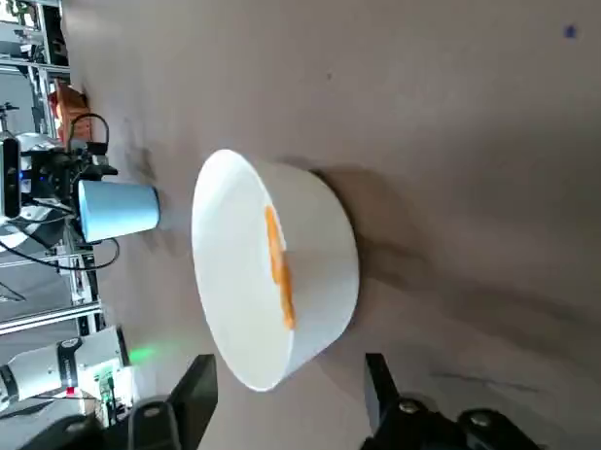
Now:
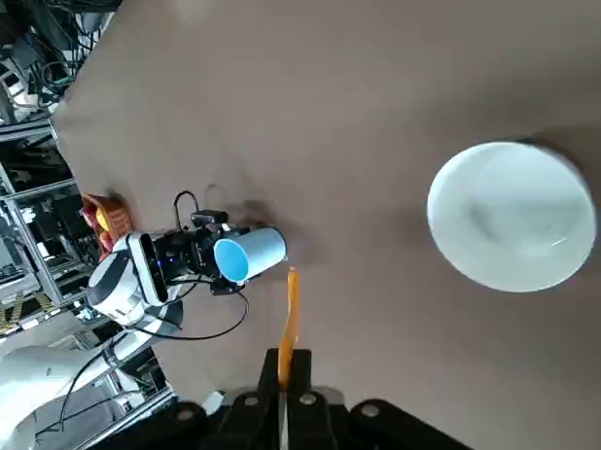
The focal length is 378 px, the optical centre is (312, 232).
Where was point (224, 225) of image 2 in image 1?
[95, 161]
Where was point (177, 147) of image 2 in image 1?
[113, 61]
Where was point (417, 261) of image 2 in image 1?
hidden
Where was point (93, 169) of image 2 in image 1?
[77, 61]
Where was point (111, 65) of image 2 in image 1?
out of view
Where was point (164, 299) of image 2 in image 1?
[17, 217]
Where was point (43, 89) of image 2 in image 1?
out of view
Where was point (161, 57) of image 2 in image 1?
out of view
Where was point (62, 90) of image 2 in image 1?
out of view
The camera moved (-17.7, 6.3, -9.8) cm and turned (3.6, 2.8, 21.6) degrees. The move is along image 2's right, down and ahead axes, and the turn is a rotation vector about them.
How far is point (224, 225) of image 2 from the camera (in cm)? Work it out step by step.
Same point in image 1: (95, 161)
Lens distortion: small
With the camera's turn undone = (95, 161) rotated by (-3.6, -2.8, -21.6) degrees = (64, 273)
Parallax in x = 64 − 224 = -160 px
Pixels from centre = 64 − 312 = -248 px
Depth = (focal length × move right − pixels from centre × move ahead) ÷ parallax = (378 × (-17.7) − (-248) × (-9.8)) ÷ (-160) = (-6690.6 − 2430.4) ÷ (-160) = -9121 ÷ (-160) = 57.0 cm
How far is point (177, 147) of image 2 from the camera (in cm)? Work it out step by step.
Same point in image 1: (113, 61)
Lens distortion: small
With the camera's turn undone = (113, 61) rotated by (-3.6, -2.8, -21.6) degrees = (48, 172)
Parallax in x = 48 − 177 = -129 px
Pixels from centre = 48 − 312 = -264 px
Depth = (focal length × move right − pixels from centre × move ahead) ÷ parallax = (378 × (-17.7) − (-264) × (-9.8)) ÷ (-129) = (-6690.6 − 2587.2) ÷ (-129) = -9277.8 ÷ (-129) = 71.9 cm
